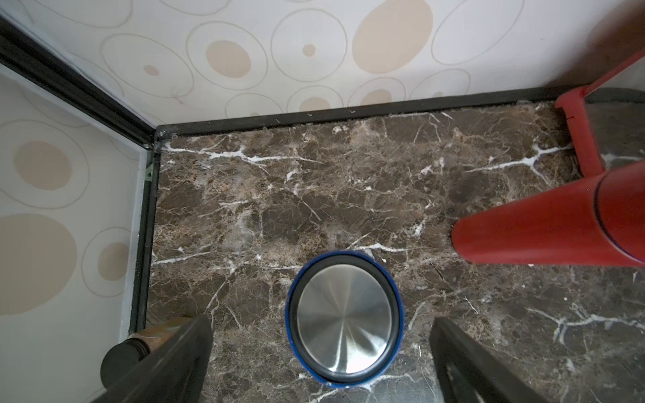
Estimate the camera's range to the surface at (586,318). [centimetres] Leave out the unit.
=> 30.5
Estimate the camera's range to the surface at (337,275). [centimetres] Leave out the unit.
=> 12.3
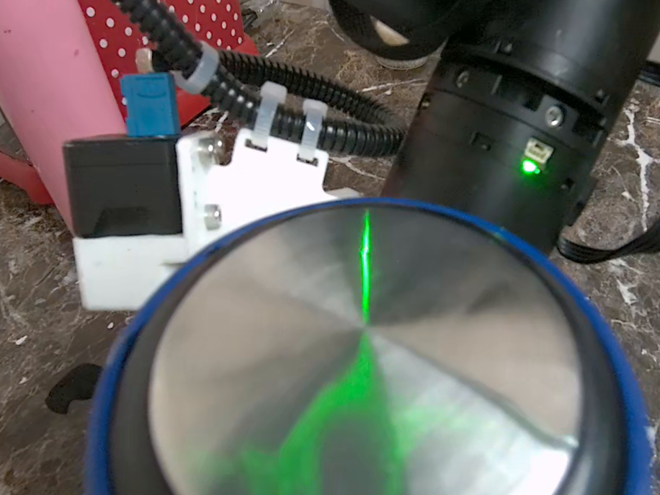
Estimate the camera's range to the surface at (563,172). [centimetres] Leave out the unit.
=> 12.6
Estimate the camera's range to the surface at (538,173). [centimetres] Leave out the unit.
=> 12.5
